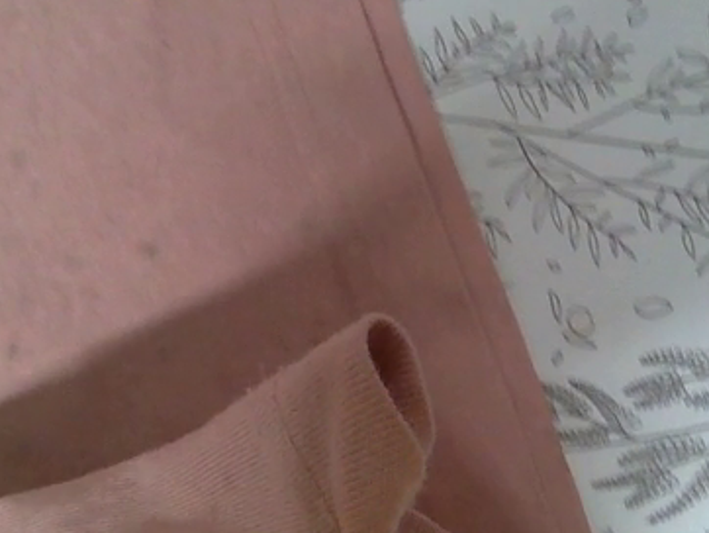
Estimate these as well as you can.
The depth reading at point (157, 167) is 0.188 m.
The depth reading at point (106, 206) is 0.188 m.
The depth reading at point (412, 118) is 0.183 m.
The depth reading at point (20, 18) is 0.194 m.
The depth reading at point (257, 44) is 0.188 m.
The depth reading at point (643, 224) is 0.175 m.
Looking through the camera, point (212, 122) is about 0.187 m away.
